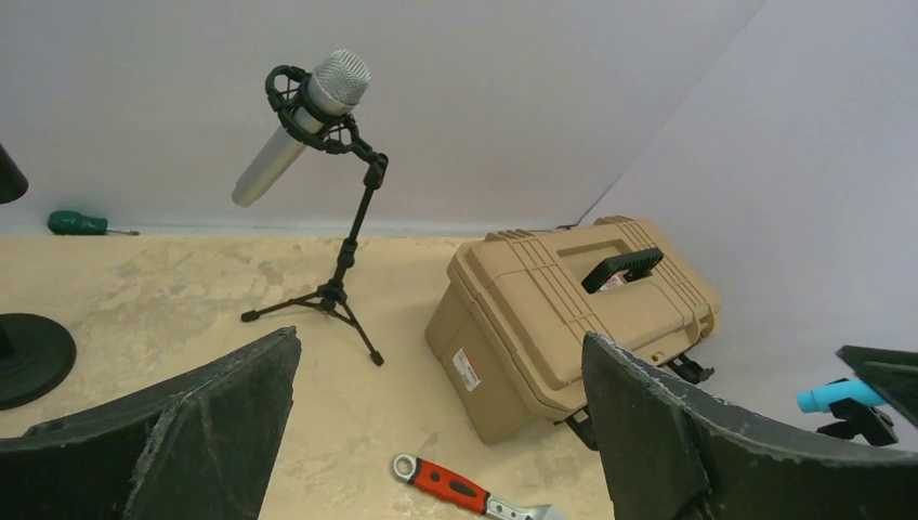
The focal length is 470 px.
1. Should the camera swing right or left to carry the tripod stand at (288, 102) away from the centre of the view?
right
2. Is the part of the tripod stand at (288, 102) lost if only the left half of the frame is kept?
no
